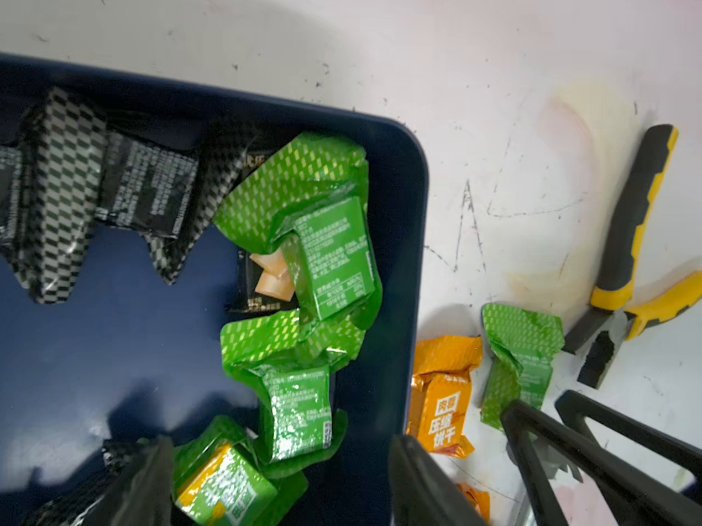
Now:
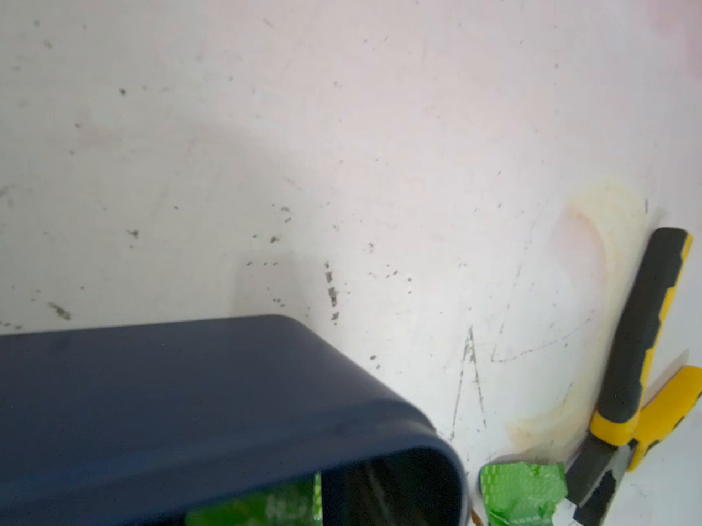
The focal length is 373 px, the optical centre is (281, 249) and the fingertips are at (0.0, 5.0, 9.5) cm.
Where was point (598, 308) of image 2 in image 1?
[591, 191]
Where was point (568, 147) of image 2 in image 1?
[549, 47]
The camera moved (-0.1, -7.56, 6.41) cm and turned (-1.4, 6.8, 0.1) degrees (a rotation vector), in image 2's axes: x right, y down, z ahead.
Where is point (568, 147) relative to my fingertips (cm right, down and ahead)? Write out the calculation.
In image 1: (549, 47)
Lens distortion: small, but non-square pixels can throw off triangulation
Estimated depth ≈ 17.5 cm
Right of the camera ≈ 13.5 cm
Down from the camera ≈ -4.5 cm
Offset = (right, down, depth) - fingertips = (13.5, -4.5, 17.5) - (0.0, 5.0, 9.5) = (13.5, -9.5, 8.0) cm
Between the fingers? no
